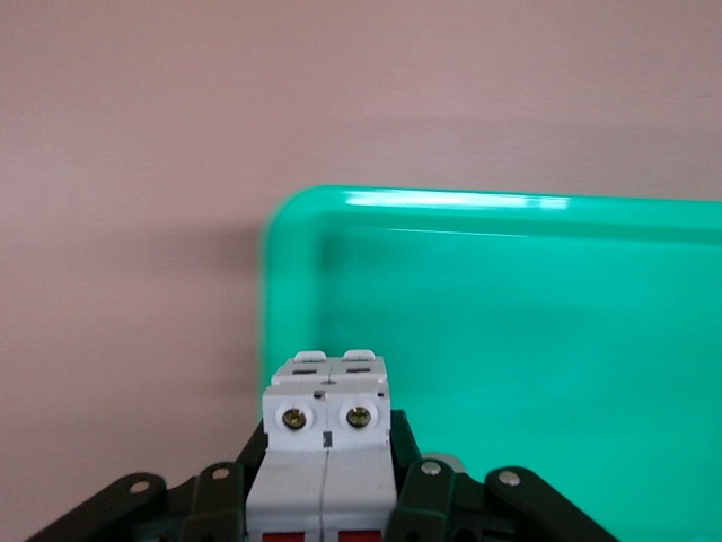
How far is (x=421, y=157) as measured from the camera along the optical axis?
259mm

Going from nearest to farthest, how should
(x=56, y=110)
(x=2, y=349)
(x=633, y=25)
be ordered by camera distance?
1. (x=633, y=25)
2. (x=56, y=110)
3. (x=2, y=349)

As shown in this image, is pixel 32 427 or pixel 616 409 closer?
pixel 616 409

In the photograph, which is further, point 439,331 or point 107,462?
point 107,462

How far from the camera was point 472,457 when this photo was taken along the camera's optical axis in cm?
28.8

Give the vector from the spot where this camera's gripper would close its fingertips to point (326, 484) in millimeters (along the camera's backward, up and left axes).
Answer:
(52, 5, -1)

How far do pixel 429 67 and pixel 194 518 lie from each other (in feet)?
0.80

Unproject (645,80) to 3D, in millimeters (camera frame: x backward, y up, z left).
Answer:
(-246, 109, -160)

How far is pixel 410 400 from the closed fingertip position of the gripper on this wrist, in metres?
0.13

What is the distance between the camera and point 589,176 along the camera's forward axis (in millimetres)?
256

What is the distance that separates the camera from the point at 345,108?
25.7 centimetres

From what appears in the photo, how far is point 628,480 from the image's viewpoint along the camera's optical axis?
28.6cm

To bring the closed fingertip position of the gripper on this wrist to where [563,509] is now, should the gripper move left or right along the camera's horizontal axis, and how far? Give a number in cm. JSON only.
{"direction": "right", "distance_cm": 5.6}

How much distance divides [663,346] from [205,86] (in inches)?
12.71

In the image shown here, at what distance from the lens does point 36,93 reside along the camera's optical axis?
26.4cm

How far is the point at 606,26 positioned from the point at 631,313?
0.17m

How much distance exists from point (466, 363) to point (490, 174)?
0.12m

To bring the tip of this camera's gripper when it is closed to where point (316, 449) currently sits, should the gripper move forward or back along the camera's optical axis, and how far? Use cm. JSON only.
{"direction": "back", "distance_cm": 3.8}

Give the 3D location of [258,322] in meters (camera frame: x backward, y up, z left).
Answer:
(-0.281, -0.032, 0.067)

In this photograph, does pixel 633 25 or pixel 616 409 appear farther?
pixel 616 409

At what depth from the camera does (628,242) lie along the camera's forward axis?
26.1 centimetres

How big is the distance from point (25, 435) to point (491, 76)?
0.39 m

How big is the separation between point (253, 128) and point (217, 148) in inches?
1.01

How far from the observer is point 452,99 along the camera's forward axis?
9.95 inches

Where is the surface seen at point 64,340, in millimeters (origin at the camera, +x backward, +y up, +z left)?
(-290, -45, 200)

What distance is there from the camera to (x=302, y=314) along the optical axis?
10.47 inches

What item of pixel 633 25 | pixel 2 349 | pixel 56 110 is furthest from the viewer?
pixel 2 349
